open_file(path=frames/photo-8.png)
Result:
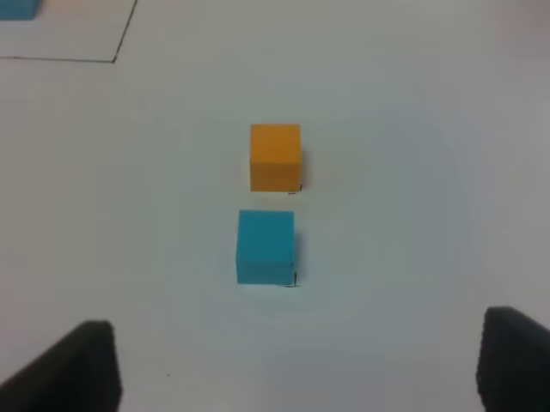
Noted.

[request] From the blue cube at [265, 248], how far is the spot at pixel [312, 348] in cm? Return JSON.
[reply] {"value_cm": 7.7}
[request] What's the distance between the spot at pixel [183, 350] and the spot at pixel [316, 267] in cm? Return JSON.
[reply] {"value_cm": 11.6}
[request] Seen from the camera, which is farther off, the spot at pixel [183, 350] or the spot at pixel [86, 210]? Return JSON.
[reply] {"value": "spot at pixel [86, 210]"}
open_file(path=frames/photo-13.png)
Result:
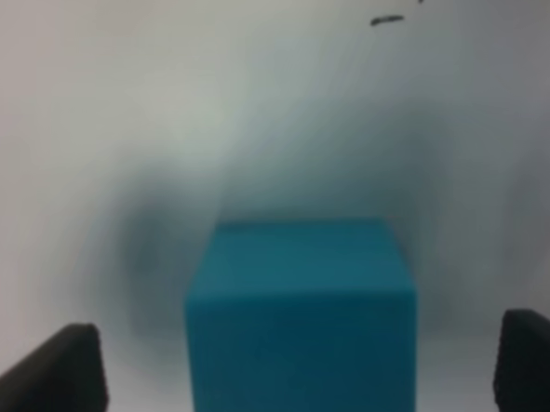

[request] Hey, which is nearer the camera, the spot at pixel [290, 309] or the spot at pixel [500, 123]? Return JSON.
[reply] {"value": "spot at pixel [290, 309]"}
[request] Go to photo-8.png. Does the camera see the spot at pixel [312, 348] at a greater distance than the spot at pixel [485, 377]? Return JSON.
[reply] {"value": true}
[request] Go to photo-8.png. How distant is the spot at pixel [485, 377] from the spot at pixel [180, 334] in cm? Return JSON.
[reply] {"value_cm": 28.3}
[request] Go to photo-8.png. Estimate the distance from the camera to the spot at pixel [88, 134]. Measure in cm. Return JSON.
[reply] {"value_cm": 46.7}
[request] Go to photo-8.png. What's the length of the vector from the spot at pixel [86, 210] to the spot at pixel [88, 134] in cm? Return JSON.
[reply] {"value_cm": 8.1}
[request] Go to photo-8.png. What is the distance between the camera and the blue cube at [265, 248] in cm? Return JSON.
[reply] {"value_cm": 36.6}
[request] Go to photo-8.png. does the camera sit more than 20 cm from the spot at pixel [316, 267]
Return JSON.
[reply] {"value": true}
